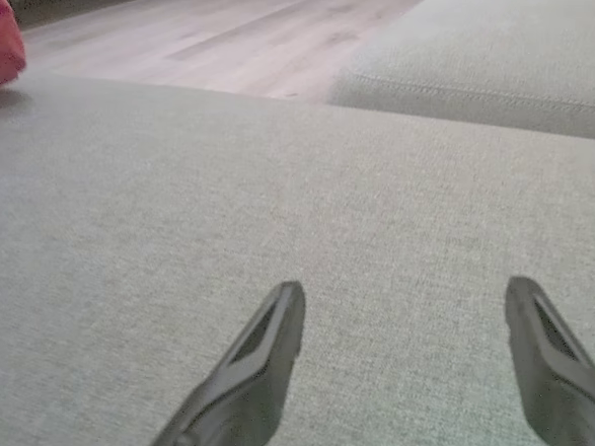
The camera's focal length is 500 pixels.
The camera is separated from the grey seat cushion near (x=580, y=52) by 53.5 cm.
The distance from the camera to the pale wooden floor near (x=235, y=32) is 215.6 cm.
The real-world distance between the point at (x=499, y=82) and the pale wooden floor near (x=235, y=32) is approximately 180.1 cm.
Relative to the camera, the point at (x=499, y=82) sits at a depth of 52.5 cm.
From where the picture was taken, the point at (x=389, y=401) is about 14.9 cm away.
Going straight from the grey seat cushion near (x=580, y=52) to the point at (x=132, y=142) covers 49.1 cm.
